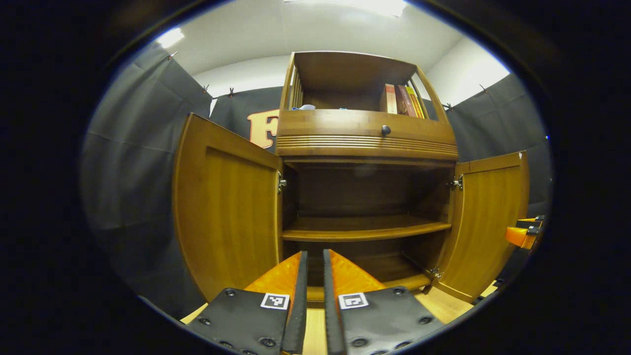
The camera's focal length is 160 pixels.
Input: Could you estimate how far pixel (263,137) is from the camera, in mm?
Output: 914 millimeters.
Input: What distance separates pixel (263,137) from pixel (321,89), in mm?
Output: 482 millimeters.
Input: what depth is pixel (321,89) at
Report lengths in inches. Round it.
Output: 31 inches.
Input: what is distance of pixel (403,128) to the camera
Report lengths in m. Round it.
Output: 0.38 meters.
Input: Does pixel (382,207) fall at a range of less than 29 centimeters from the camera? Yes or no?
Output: No.
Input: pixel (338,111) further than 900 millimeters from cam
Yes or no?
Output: No.
